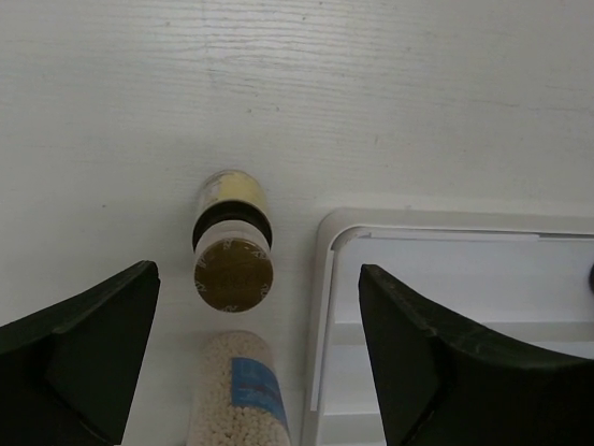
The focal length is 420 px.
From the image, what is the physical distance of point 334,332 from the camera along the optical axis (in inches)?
12.38

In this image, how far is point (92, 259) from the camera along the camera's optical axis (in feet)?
0.93

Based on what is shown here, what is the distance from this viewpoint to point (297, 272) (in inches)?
12.20

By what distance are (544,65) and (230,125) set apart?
0.22 m

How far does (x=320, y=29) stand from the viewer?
275 mm

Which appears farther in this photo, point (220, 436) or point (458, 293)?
point (458, 293)

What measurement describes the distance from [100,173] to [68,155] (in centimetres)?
2.3

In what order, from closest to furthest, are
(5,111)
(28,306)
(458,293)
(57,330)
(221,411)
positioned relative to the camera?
(57,330)
(221,411)
(5,111)
(28,306)
(458,293)

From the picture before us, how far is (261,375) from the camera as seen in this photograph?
0.26m

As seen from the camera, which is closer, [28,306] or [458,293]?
[28,306]

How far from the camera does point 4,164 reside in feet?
0.85

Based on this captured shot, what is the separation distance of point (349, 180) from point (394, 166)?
34 mm

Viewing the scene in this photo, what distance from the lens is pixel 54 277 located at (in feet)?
0.92

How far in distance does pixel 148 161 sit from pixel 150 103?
38 mm

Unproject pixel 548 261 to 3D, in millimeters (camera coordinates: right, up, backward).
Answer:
(193, -30, -333)

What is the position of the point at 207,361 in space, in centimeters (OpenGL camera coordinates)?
(-6.1, -9.4, -28.3)

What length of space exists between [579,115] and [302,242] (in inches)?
8.75

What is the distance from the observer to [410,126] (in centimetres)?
29.9

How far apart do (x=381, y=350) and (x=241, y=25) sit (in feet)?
0.74

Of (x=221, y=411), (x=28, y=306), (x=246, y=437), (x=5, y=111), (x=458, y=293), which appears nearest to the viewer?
(x=246, y=437)

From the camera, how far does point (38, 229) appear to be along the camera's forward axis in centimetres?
27.3

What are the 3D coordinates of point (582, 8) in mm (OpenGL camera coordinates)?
(196, 147, -300)

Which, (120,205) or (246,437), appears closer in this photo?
(246,437)
